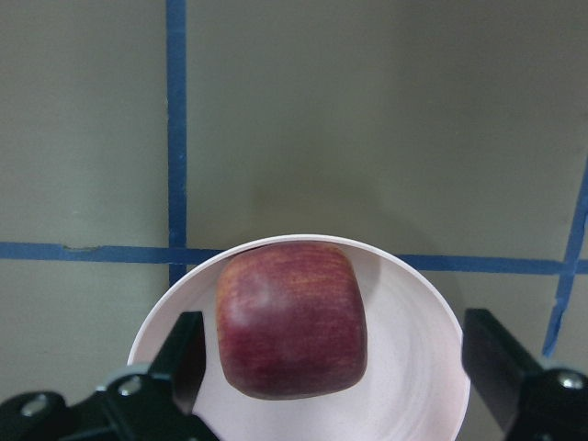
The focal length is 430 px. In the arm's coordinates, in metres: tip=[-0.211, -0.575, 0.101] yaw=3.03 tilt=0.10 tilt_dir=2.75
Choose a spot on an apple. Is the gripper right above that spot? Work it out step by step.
Apple: pixel (292, 331)
Going straight down, the gripper lands at: (324, 297)
Gap right in the image ≈ -0.015 m
Gap up in the image ≈ -0.013 m
Image right, in the arm's axes = (cos(yaw), sin(yaw)) = (cos(3.03), sin(3.03)) = (-0.994, 0.111)
Image up, in the arm's axes = (-sin(yaw), cos(yaw)) = (-0.111, -0.994)
Move = gap right × image right + gap up × image up = -0.015 × (-0.994, 0.111) + (-0.013) × (-0.111, -0.994) = (0.016, 0.011) m
New position = tip + move = (-0.211, -0.575) + (0.016, 0.011) = (-0.195, -0.564) m
Length of the move = √(0.016² + 0.011²) = 0.019 m
Lined up (within 0.02 m)? 0.019 < 0.02, so yes
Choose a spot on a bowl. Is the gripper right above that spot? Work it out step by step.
Bowl: pixel (411, 394)
Going straight down, the gripper lands at: (324, 297)
Gap right in the image ≈ 0.063 m
Gap up in the image ≈ -0.100 m
Image right, in the arm's axes = (cos(yaw), sin(yaw)) = (cos(3.03), sin(3.03)) = (-0.994, 0.111)
Image up, in the arm's axes = (-sin(yaw), cos(yaw)) = (-0.111, -0.994)
Move = gap right × image right + gap up × image up = 0.063 × (-0.994, 0.111) + (-0.100) × (-0.111, -0.994) = (-0.052, 0.106) m
New position = tip + move = (-0.211, -0.575) + (-0.052, 0.106) = (-0.263, -0.469) m
Length of the move = √((-0.052)² + 0.106²) = 0.118 m
Lined up (within 0.02 m)? 0.118 ≥ 0.02, so no
